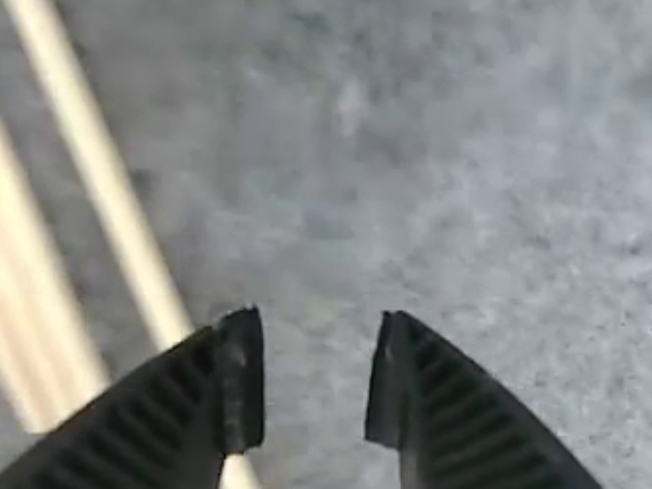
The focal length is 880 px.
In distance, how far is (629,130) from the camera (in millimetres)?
149

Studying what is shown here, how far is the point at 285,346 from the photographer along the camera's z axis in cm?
16.4

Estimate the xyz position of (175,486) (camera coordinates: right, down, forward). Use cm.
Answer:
(-1.6, 2.6, 9.8)

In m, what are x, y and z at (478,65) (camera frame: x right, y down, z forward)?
(0.025, -0.030, 0.146)

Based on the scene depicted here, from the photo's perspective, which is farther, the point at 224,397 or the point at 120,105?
the point at 120,105

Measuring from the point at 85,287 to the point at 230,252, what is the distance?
27 mm

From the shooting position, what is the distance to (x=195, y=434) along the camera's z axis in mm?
107

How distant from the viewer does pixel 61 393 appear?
0.541ft

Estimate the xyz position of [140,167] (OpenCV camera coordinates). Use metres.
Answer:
(-0.033, -0.013, 0.155)

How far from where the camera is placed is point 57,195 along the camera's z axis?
0.16 m

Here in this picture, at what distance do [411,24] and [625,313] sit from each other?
6.4cm

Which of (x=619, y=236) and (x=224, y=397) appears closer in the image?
(x=224, y=397)

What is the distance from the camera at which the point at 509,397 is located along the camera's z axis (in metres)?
0.11

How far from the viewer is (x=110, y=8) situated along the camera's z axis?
0.479 ft

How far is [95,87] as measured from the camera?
15.0cm

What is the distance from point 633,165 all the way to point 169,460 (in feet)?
0.31

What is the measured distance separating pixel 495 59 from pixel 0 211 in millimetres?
89

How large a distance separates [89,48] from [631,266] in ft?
0.33

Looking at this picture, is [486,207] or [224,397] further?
[486,207]

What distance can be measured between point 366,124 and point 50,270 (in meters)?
0.06

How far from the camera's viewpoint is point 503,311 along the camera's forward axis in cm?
16.0
